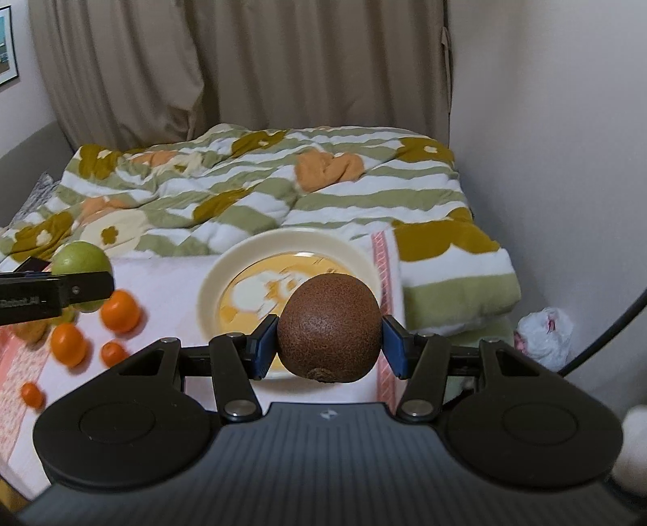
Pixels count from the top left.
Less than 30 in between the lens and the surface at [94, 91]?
no

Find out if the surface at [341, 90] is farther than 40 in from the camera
yes

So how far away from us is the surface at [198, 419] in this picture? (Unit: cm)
5.0 cm

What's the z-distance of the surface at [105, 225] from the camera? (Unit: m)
0.771 m

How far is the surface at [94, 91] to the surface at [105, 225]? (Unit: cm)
99.4 cm

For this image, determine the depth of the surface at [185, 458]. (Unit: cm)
3.9 cm

